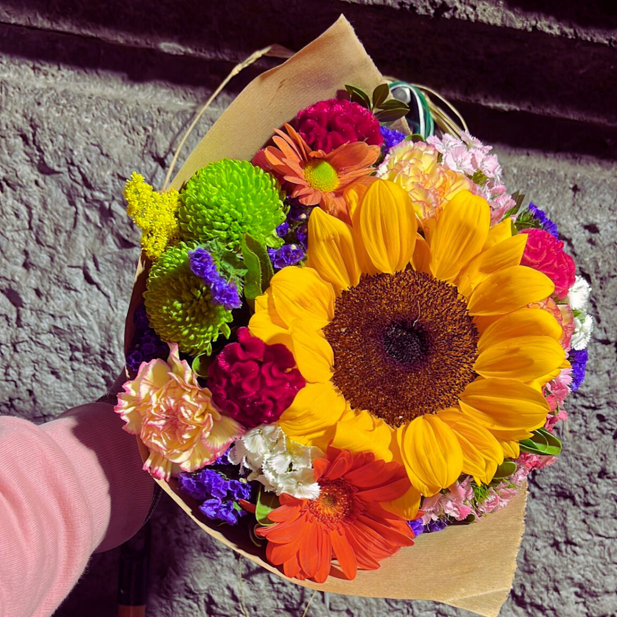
- I'm about to grab the sunflower @ (x=415, y=337). How wide is it? Tell me briefly.
- About 165 mm across.
- Width across the sunflower brown center @ (x=401, y=345), please. Tell me briefly.
- 81 mm
- Check whether the width of the orange gerbera daisy @ (x=339, y=518) is under 40 mm.
- No.
- distance the sunflower @ (x=415, y=337) and the sunflower brown center @ (x=401, y=345)
Tell me briefly.
- That's roughly 8 mm.
